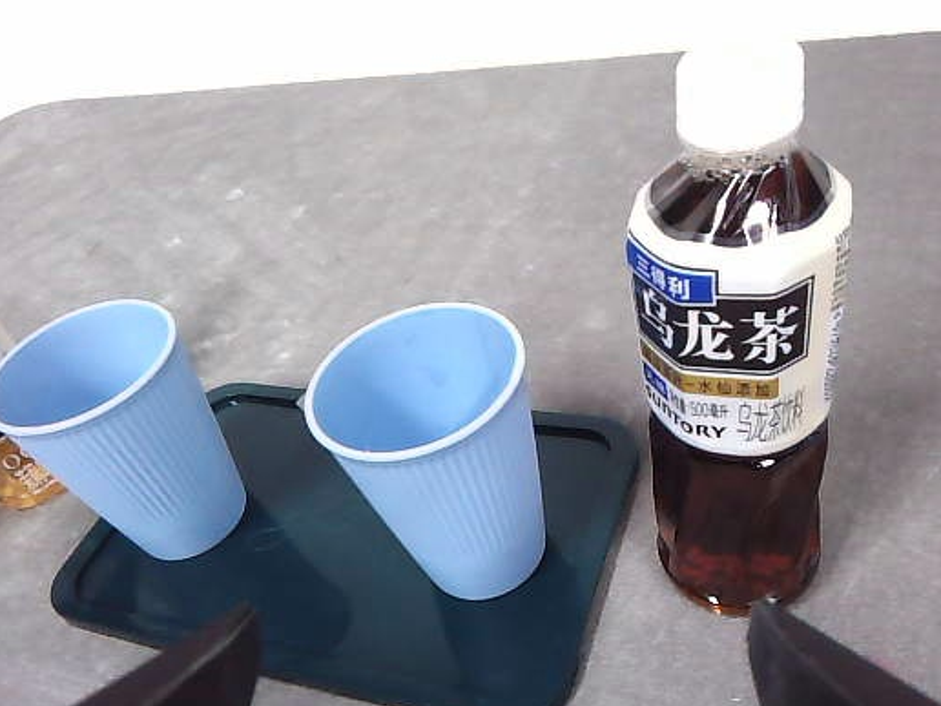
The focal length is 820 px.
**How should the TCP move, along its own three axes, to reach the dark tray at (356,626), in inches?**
2.5 in to the left; 5.2 in down; 7.6 in forward

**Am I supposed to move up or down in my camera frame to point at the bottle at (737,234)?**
up

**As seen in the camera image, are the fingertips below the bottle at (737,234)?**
yes

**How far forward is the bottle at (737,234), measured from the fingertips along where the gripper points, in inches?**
approx. 4.2 in

